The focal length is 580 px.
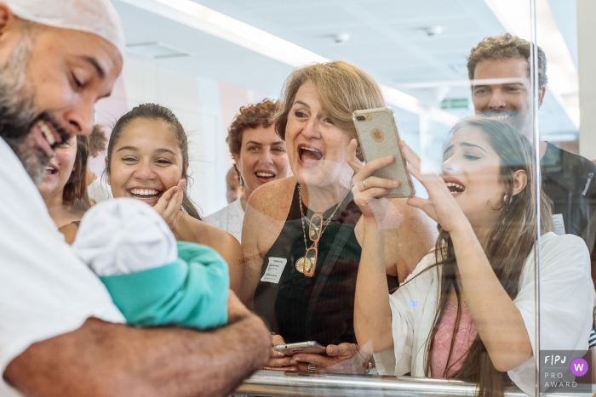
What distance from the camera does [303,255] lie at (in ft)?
3.99

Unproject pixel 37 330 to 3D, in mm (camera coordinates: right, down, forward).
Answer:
(-381, 193, 849)

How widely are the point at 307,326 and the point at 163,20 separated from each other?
0.72m

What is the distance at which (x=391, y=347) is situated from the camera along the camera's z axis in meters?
1.26

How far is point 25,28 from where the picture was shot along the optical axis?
948 mm

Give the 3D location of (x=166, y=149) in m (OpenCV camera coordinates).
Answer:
(-0.26, -0.10, 1.14)

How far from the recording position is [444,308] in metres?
1.23

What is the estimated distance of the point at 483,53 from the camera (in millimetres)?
1220

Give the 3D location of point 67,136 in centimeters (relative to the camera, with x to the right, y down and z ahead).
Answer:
(-41, -11, 103)

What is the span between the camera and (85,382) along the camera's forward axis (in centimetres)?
84

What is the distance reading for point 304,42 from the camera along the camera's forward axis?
1.24m

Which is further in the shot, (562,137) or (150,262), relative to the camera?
(562,137)

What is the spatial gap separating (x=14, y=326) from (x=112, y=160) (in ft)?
1.23

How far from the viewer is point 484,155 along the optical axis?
1.20 m

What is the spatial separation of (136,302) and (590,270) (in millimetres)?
931

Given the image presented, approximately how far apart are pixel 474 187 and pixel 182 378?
0.69m

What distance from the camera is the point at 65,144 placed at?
1.04 metres

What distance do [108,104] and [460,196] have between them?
720mm

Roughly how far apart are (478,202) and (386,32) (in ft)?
1.36

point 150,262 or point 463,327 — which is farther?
point 463,327
